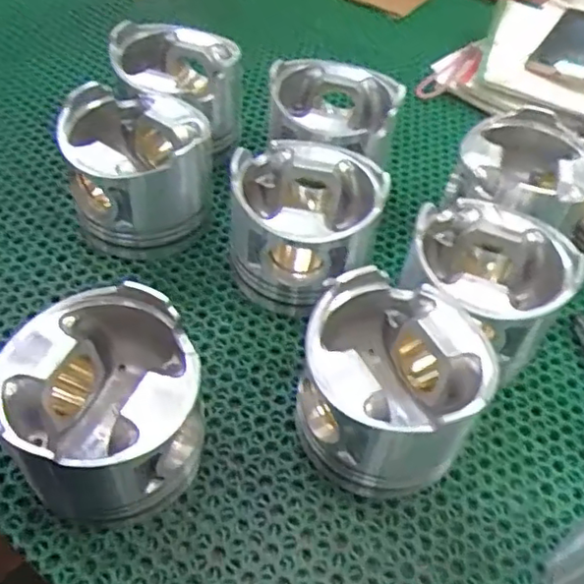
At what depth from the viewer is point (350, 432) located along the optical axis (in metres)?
0.356

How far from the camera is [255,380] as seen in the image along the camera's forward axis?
1.478ft

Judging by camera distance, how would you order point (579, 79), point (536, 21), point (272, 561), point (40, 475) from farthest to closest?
point (536, 21)
point (579, 79)
point (272, 561)
point (40, 475)

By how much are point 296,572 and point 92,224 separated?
0.954 ft

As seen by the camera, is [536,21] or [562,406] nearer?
[562,406]

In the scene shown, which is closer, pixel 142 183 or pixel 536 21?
pixel 142 183

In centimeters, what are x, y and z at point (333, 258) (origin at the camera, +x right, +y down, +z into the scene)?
(3.0, -2.4, 44.7)

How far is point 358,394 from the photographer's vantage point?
0.353 m

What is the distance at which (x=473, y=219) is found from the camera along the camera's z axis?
1.522ft

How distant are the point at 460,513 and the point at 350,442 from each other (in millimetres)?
99

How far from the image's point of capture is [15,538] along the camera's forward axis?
37.0 cm

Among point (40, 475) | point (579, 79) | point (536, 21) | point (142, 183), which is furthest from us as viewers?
point (536, 21)

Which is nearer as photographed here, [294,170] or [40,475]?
[40,475]

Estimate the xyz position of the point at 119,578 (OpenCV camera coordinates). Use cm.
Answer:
(-9.9, 16.4, 36.3)

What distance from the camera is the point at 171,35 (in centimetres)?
55.5

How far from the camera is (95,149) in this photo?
459 mm

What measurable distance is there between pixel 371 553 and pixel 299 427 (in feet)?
0.307

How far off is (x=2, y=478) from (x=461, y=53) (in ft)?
2.100

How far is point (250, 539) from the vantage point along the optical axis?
1.252 feet

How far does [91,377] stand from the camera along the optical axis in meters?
0.380

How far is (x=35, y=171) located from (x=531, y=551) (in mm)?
490

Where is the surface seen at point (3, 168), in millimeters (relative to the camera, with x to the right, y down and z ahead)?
(-255, -109, 562)
